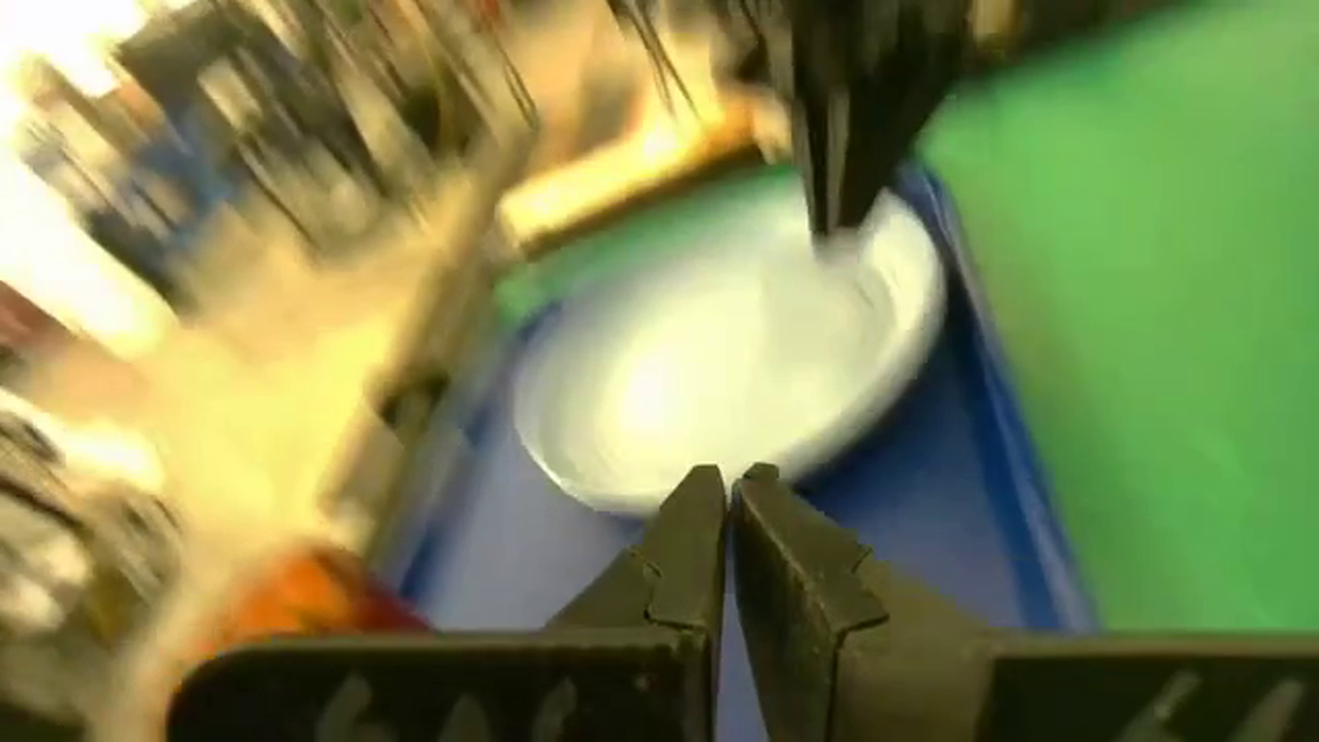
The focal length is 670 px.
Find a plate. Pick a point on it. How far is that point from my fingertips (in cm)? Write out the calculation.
Where the fingertips would meet: pixel (727, 494), depth ≈ 11.0 cm
Plate: pixel (738, 351), depth ≈ 38.5 cm
Ahead = object depth - fingertip depth = 38.5 - 11.0 = 27.5 cm
Right of the fingertips ≈ 3.2 cm
Down from the fingertips ≈ -3.4 cm
Distance = √(ahead² + right² + down²) = √(27.5² + 3.2² + (-3.4)²) = 27.9 cm
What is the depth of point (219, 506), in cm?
265.4
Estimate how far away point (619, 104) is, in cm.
327.7
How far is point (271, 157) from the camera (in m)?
3.80
